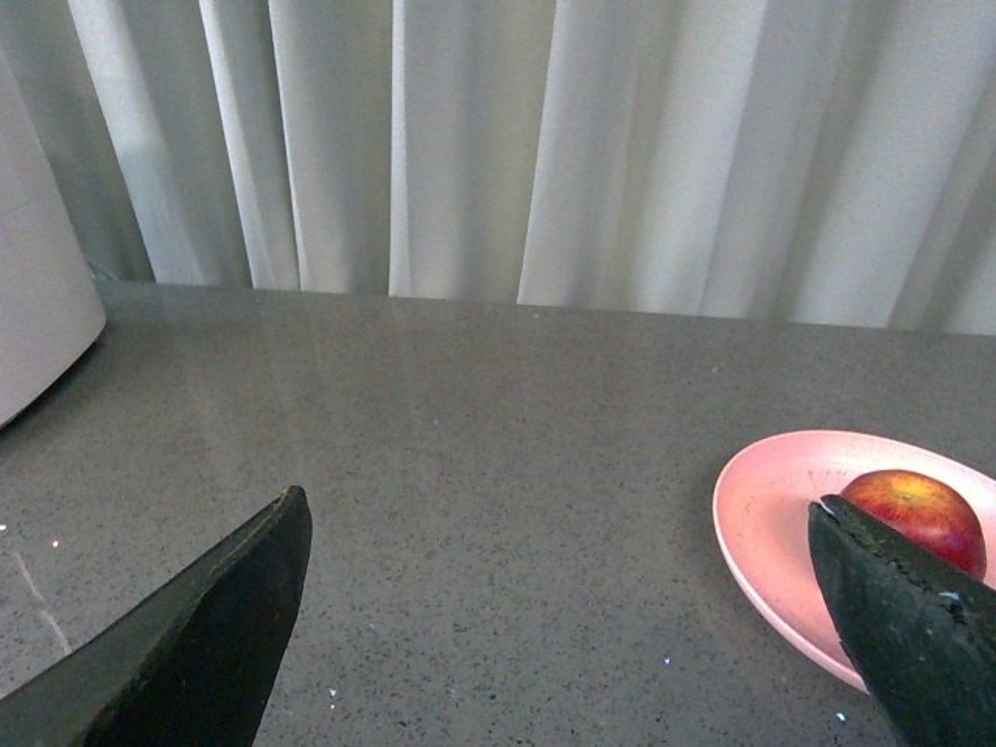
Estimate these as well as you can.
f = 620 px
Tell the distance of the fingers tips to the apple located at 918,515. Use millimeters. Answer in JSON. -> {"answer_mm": 334}
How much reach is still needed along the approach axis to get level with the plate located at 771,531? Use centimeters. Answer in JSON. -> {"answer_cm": 23.5}
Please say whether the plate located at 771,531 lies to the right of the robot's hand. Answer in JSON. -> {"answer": true}
